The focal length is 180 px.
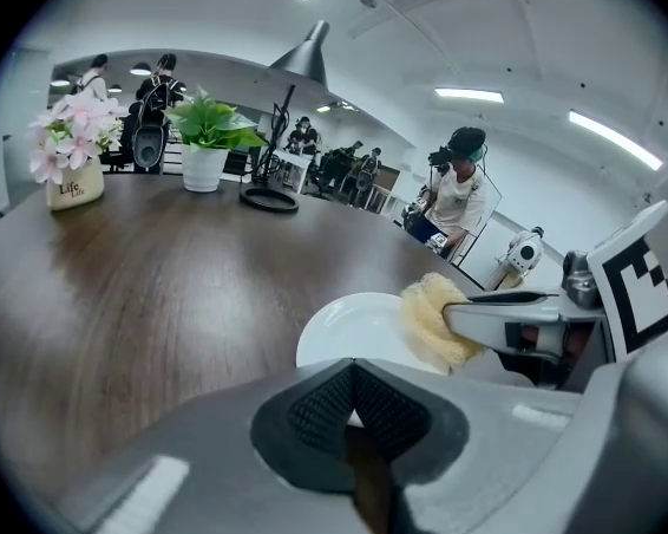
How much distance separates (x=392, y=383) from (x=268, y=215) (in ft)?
1.13

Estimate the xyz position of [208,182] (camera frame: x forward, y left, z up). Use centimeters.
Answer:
(32.7, 27.2, 18.0)

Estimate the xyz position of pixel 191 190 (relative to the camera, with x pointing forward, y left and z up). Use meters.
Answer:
(0.317, 0.306, 0.162)

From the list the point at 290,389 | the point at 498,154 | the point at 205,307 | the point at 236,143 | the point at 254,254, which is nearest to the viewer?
the point at 290,389

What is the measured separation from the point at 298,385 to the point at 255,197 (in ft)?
1.38

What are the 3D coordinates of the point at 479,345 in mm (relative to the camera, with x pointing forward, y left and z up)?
(122, -129, -71)

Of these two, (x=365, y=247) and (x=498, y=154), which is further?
(x=498, y=154)

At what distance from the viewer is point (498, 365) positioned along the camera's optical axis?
0.17 m

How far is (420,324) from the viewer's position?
155 mm

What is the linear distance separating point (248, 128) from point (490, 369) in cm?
58.1

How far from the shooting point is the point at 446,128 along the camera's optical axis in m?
2.92

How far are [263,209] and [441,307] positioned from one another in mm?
357

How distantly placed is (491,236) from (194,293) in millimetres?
3749

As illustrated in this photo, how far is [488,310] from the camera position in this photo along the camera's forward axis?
0.349ft

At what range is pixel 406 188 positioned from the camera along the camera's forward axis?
370.4 cm

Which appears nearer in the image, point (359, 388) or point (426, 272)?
point (359, 388)

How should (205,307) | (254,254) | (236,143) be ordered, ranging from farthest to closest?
(236,143)
(254,254)
(205,307)

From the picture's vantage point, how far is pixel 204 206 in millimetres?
281

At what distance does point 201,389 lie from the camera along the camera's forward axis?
3.25 inches

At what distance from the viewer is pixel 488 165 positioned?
2386 mm

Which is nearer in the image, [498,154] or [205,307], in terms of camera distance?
[205,307]

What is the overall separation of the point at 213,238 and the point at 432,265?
479 mm

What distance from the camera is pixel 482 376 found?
15.0cm
